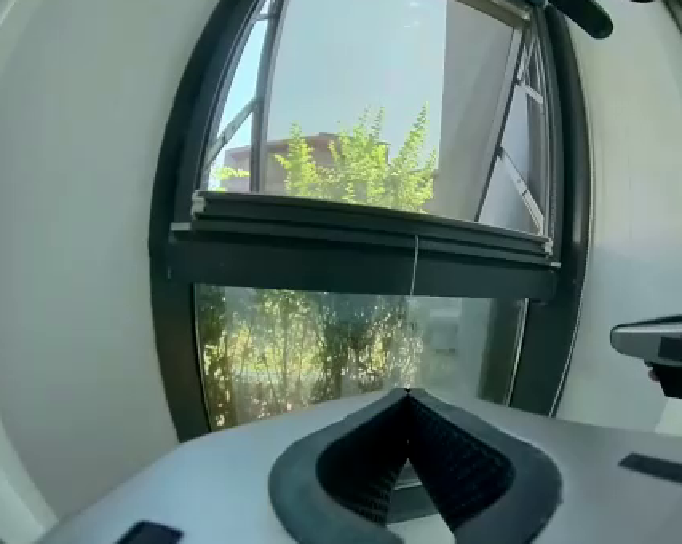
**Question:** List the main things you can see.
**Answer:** Window, dark frame, thin cord, green plants, pale walls, gripper

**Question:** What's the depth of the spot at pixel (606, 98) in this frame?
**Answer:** roughly 24.5 cm

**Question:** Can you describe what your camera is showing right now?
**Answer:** Your gripper is in front of a dark-framed window set between pale walls, with its upper pane tilted open and greenery outside.

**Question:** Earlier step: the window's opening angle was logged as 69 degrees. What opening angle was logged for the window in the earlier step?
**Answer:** The logged opening angle was 69 degrees.

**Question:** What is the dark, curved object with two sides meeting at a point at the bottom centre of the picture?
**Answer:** It looks like your gripper, with its two dark fingers meeting at the tip.

